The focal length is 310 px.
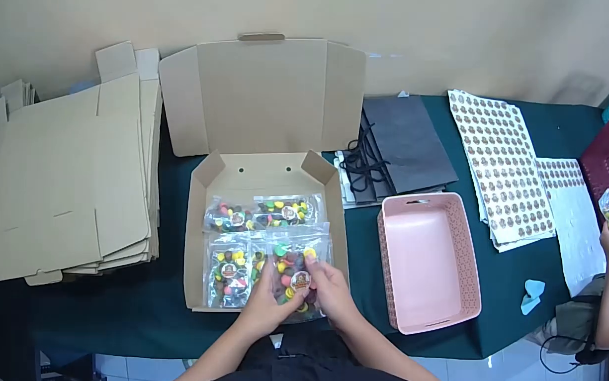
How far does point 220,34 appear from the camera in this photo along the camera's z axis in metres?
0.59

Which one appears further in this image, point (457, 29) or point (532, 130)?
point (532, 130)

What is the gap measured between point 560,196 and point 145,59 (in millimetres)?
1363

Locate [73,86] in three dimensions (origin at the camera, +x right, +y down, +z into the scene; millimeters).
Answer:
(-597, -263, 590)

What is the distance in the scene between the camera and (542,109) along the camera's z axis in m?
1.02

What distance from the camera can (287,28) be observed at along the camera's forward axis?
0.60 meters

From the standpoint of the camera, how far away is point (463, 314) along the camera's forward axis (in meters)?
0.64

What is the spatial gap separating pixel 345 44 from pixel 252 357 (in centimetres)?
68.0

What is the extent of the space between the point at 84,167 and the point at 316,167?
1.772 feet

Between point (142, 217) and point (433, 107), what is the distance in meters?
0.86

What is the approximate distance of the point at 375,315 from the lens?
2.162 feet

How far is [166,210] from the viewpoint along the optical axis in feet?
2.36

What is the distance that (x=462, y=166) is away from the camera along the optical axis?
0.80m

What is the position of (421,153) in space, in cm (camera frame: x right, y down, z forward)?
(32.3, -9.7, 79.6)

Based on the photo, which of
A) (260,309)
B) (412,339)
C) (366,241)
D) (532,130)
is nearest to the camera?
(260,309)

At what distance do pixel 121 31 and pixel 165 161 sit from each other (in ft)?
1.14

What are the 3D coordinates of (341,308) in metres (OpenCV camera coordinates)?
(0.056, 0.173, 0.423)

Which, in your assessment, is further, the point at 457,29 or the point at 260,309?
the point at 457,29

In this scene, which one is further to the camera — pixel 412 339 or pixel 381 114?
pixel 381 114

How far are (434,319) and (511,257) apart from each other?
1.013ft

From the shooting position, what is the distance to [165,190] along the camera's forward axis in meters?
0.72

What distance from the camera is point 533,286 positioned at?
66.7 centimetres

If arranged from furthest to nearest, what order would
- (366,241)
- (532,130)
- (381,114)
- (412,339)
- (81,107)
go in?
(532,130) → (381,114) → (366,241) → (412,339) → (81,107)
